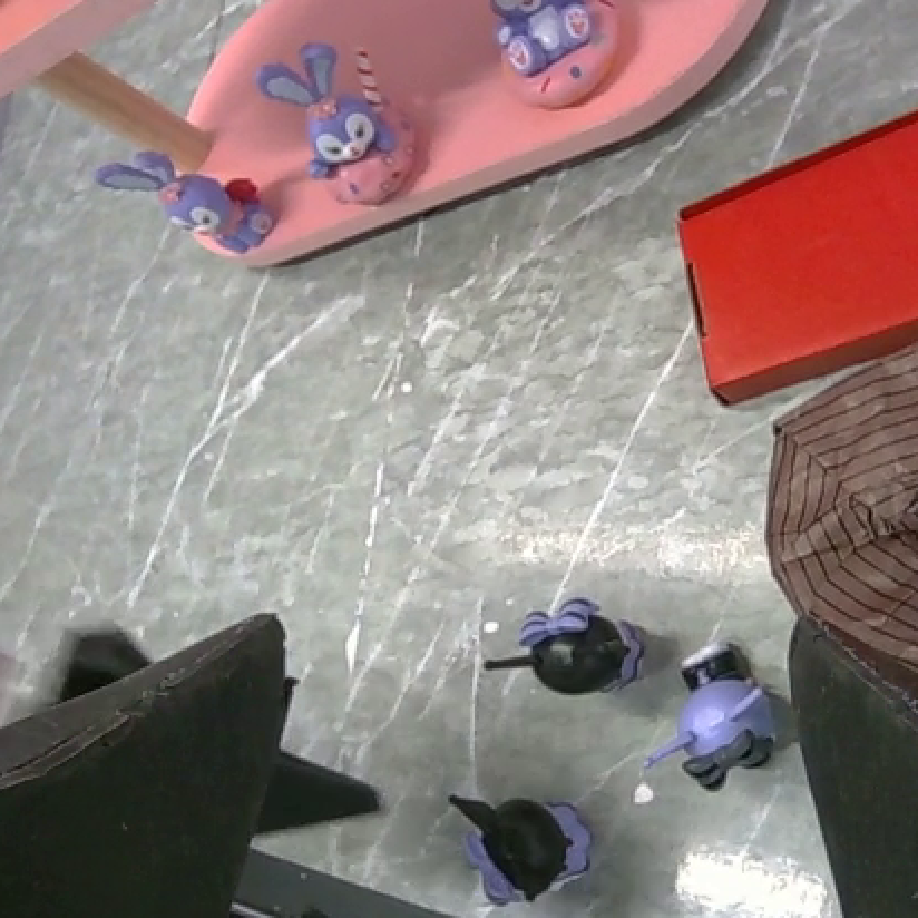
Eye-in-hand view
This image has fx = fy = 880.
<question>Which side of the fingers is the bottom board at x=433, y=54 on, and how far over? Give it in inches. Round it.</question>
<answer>3 in to the left.</answer>
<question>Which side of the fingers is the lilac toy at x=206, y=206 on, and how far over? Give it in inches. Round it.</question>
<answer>8 in to the left.</answer>
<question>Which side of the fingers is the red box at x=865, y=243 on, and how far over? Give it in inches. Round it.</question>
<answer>5 in to the right.</answer>
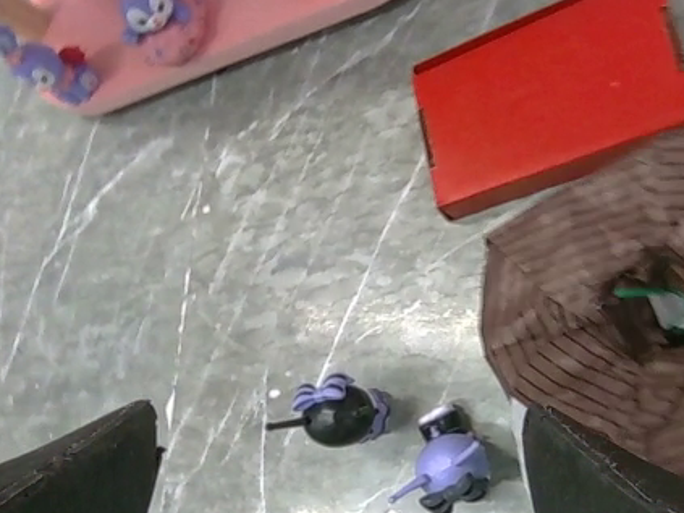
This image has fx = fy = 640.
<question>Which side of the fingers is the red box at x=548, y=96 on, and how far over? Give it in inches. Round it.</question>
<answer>4 in to the right.</answer>
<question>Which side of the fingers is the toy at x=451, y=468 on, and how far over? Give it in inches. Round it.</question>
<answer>2 in to the right.</answer>
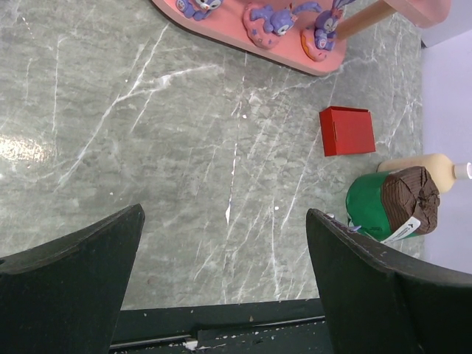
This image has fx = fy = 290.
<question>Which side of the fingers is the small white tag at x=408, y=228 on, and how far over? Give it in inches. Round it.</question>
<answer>11 in to the right.</answer>
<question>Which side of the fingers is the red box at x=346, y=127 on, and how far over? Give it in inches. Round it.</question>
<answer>8 in to the right.</answer>
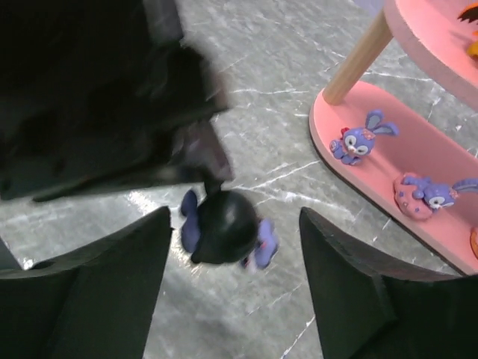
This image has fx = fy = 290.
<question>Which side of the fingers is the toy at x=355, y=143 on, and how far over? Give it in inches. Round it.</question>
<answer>5 in to the right.</answer>
